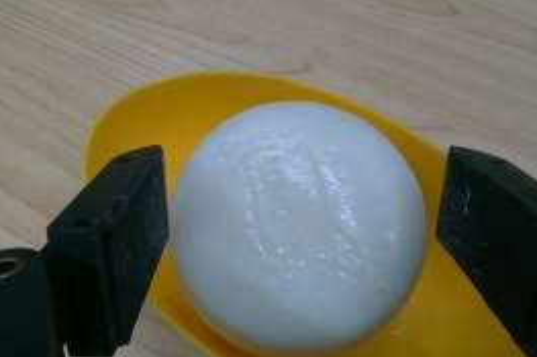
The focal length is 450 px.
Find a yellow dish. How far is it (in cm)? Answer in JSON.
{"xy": [184, 105], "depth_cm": 13.7}
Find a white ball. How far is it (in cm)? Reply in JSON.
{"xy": [299, 213], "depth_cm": 10.5}
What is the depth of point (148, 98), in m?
0.134
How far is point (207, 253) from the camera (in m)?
0.103
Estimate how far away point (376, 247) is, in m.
0.102
